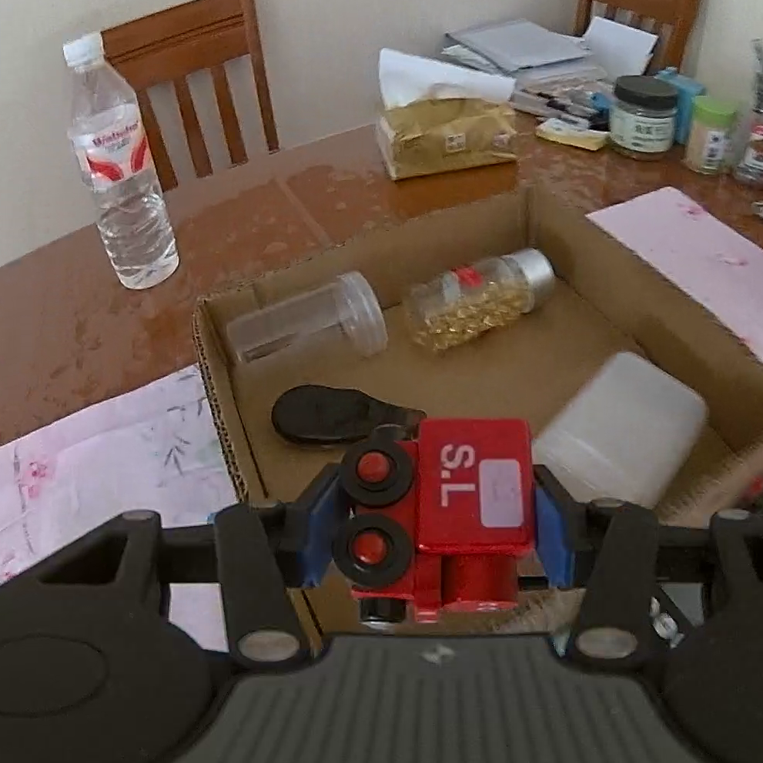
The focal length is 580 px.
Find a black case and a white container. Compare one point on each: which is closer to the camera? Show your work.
Black case: at (337, 413), depth ≈ 31.1 cm
White container: at (622, 433), depth ≈ 25.7 cm
Depths: 25.7 < 31.1
Closer to the camera: white container
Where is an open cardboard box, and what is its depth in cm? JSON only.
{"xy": [637, 279], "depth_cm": 32.9}
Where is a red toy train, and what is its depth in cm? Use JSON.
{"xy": [460, 502], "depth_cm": 13.2}
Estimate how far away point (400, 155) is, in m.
0.53
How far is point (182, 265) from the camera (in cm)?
47.1
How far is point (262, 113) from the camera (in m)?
1.10
